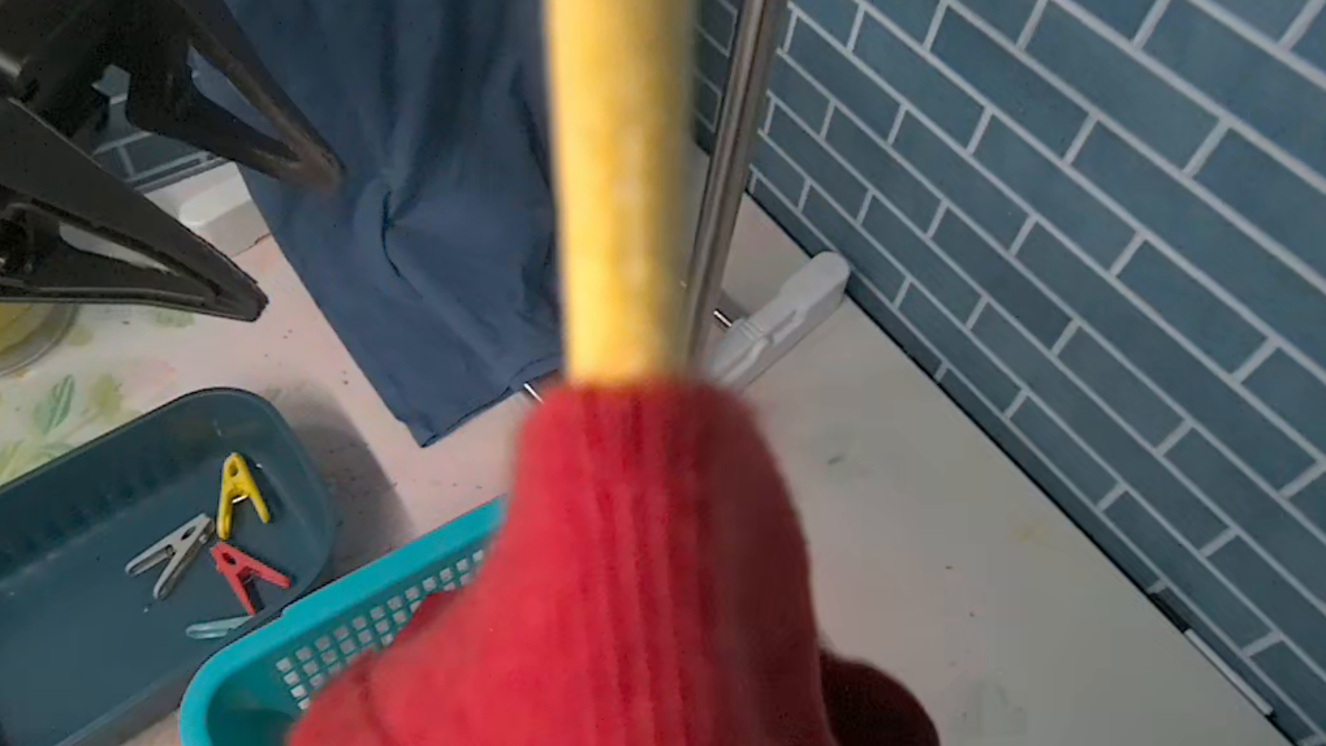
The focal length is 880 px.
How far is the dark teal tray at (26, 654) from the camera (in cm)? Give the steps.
Actual span ≈ 17.0 cm
Opposite edges: (20, 478), (161, 712)
Span in pixels = √((161 - 20)² + (712 - 478)²) = 273 px
Depth = focal length · actual span / span in pixels = 880 · 17.0 / 273 = 54.8 cm
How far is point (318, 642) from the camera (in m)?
0.48
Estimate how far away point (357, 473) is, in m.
0.64
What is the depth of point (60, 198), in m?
0.23
